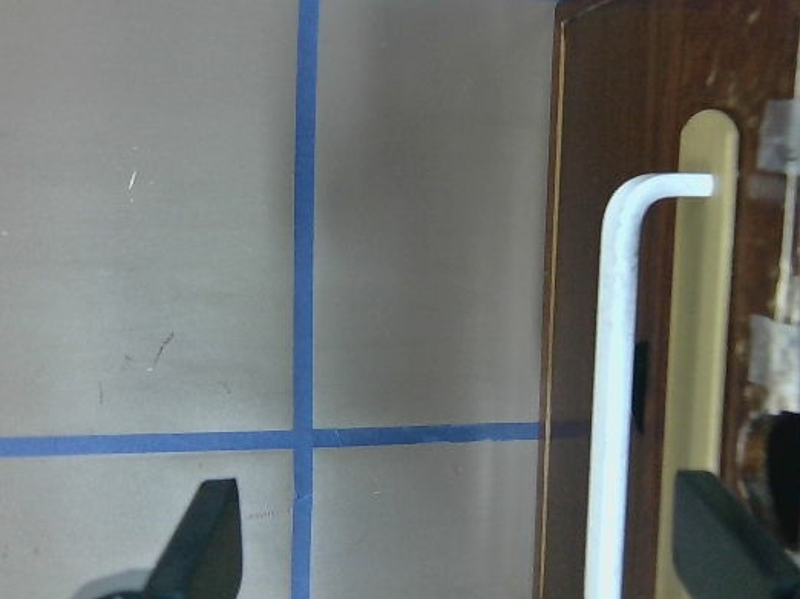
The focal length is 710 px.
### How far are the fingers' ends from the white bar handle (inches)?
4.5

